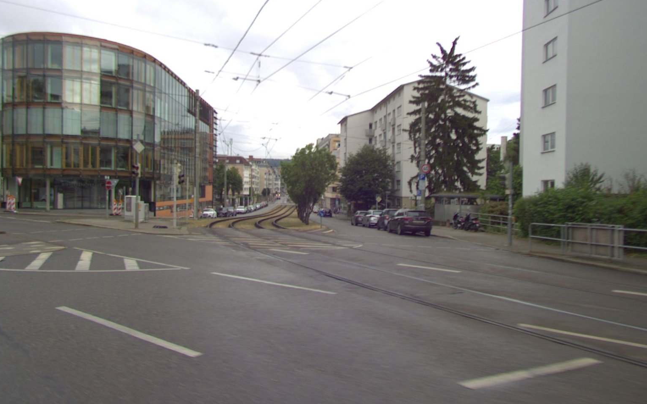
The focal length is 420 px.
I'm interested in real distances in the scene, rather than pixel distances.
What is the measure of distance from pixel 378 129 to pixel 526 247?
6238 centimetres

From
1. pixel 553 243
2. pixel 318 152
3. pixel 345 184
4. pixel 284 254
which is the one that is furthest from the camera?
pixel 345 184

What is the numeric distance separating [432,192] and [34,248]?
1286 inches

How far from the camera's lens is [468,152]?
1582 inches

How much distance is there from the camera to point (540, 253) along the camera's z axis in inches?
555

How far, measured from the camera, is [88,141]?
41474 millimetres

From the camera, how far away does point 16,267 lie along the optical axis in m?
8.48

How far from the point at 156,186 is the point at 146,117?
7.83 meters

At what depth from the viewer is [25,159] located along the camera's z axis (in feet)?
133

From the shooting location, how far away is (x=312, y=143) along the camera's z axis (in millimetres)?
35983

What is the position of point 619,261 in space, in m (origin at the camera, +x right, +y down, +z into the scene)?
(7.81, 1.53, 11.51)

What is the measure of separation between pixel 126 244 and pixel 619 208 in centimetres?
1578

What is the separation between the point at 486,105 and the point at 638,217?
54.9 meters

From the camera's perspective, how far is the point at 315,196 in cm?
3733

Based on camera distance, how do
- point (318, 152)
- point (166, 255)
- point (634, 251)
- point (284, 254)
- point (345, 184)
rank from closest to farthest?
point (166, 255) < point (284, 254) < point (634, 251) < point (318, 152) < point (345, 184)

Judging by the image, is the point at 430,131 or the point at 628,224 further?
the point at 430,131

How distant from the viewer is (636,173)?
23.9 metres

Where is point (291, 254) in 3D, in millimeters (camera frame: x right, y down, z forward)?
(-864, 1350, 11288)

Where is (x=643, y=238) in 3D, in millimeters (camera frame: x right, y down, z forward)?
(9789, 1071, 13338)

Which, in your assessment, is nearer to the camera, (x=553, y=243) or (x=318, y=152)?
(x=553, y=243)

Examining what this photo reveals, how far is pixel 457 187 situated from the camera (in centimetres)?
4306

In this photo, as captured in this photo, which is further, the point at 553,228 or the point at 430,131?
the point at 430,131

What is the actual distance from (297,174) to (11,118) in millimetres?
29057
